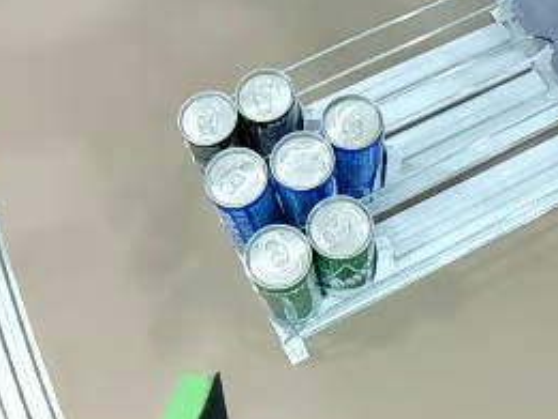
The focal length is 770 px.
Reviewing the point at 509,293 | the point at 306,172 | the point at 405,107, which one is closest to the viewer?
the point at 306,172

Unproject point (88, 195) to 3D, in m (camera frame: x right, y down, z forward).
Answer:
(-0.199, -0.013, 0.787)

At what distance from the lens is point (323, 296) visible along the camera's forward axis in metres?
0.705

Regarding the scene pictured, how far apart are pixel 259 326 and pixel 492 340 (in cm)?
21.6

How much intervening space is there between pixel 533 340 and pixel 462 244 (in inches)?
4.45

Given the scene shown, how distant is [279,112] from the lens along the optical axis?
25.65 inches

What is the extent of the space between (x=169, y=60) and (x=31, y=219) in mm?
227

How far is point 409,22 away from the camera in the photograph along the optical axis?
81.3cm

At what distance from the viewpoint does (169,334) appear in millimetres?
723

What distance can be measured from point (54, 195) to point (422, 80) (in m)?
0.404

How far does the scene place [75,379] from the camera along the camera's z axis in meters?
0.719

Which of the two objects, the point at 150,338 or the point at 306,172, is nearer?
the point at 306,172

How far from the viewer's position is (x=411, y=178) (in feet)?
2.437

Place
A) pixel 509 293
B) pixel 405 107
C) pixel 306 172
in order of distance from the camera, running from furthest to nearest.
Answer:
pixel 405 107
pixel 509 293
pixel 306 172

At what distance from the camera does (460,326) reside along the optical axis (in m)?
0.690

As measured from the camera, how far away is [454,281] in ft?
2.315

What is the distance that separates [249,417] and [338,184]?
22.7 cm

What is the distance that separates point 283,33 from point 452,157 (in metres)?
0.234

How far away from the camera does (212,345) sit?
71.4 centimetres

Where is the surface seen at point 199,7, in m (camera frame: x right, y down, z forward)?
(-0.094, -0.227, 0.854)

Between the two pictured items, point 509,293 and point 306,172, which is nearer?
point 306,172

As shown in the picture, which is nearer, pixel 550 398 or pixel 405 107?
pixel 550 398

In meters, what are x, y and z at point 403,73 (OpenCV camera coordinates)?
(0.127, -0.142, 0.787)
